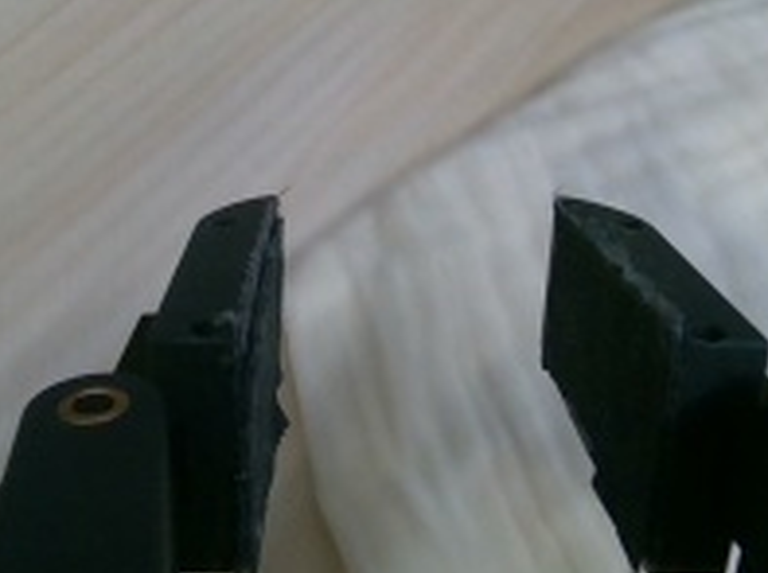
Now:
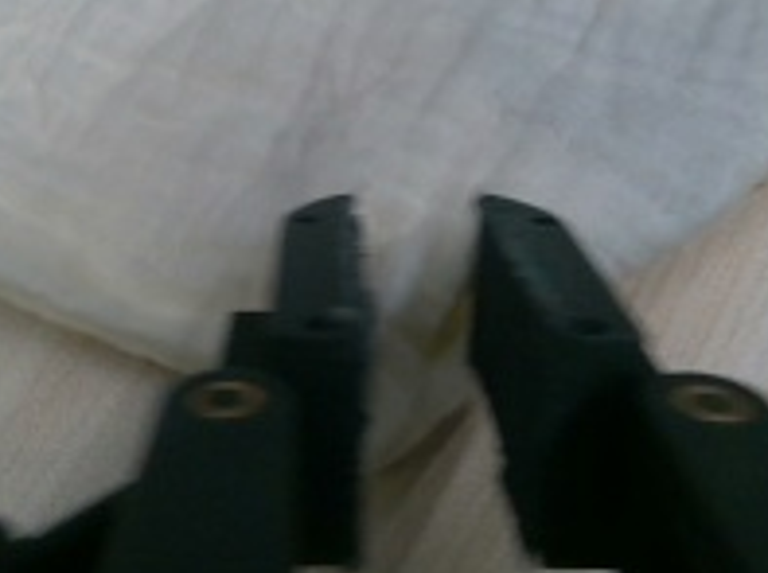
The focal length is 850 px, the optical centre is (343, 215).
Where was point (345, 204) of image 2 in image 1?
on the gripper
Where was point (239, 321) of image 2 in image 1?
on the gripper
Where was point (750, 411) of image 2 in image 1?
on the gripper
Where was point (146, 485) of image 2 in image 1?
on the gripper
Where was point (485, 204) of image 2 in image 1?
on the gripper
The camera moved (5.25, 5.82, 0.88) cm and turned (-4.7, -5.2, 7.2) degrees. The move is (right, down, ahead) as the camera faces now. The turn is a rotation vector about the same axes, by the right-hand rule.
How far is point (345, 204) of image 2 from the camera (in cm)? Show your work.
Same point in image 1: it moves with the camera, so can't triangulate
Depth by eye ≈ 9.9 cm
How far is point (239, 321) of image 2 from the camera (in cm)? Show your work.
Same point in image 1: it moves with the camera, so can't triangulate
Depth by eye ≈ 8.5 cm
